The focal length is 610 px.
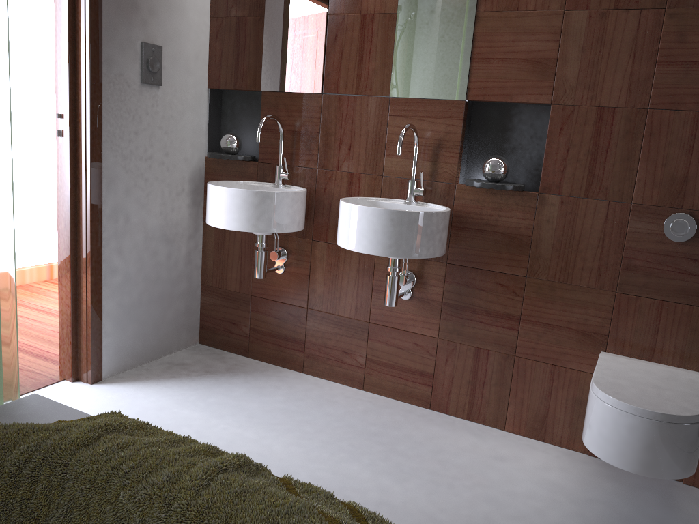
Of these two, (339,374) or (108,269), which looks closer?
(108,269)

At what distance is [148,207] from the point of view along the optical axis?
2654 millimetres

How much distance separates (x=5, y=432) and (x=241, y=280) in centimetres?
183

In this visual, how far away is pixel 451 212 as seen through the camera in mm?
2392

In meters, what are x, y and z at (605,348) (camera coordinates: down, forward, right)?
(0.31, 2.20, 0.93)

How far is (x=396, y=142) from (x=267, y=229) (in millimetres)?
629

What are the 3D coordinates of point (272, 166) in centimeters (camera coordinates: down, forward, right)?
(-43, 275, -35)

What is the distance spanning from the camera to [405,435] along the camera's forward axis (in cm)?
232

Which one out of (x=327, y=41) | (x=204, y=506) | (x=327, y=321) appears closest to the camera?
(x=204, y=506)

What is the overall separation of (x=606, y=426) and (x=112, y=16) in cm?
225

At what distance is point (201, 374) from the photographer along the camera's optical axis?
2.73 meters

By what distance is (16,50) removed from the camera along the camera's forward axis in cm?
363

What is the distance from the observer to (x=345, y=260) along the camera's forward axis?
265 cm

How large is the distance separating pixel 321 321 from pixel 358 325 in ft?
0.60

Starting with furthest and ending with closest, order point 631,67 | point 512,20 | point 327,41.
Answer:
point 327,41 → point 512,20 → point 631,67

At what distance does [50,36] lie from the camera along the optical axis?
3814mm

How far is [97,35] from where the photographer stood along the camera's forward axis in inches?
90.0

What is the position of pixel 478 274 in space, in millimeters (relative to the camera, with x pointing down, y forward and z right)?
(50, 2378, 506)

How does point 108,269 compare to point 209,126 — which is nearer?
point 108,269

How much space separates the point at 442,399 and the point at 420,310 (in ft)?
1.26

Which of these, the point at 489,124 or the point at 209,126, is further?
the point at 209,126

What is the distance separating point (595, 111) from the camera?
2.10 metres

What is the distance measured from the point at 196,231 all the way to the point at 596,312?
1.84 meters
